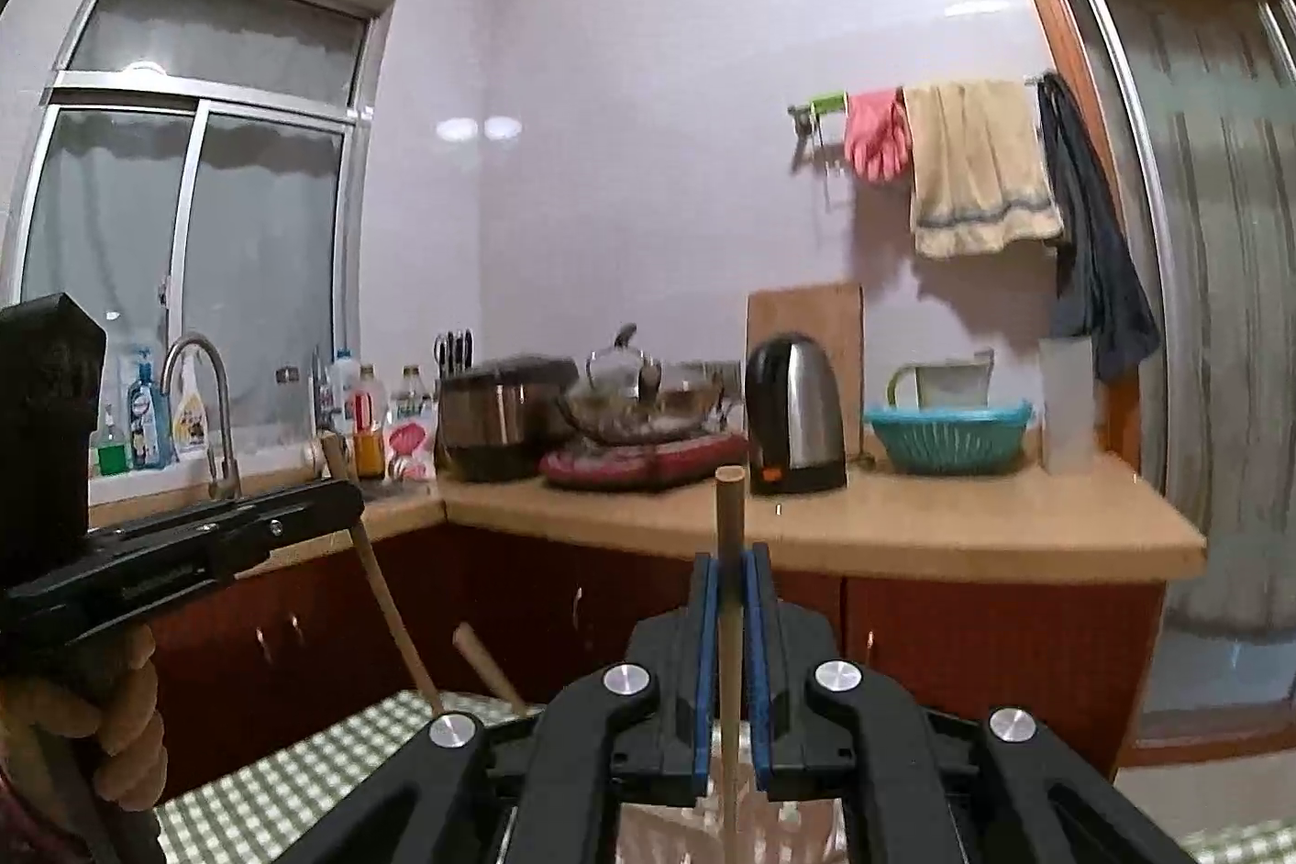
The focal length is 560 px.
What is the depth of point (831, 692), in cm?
7.3
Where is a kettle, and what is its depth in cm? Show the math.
Position in the image: (793, 411)
Opposite edges: (746, 417), (840, 409)
Span in pixels = √((840 − 746)² + (417 − 409)²) = 94 px
Physical span ≈ 14.1 cm
Distance = focal length × physical span / span in pixels = 560 × 14.1 / 94 = 84.0 cm
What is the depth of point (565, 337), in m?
1.502
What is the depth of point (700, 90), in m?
1.241
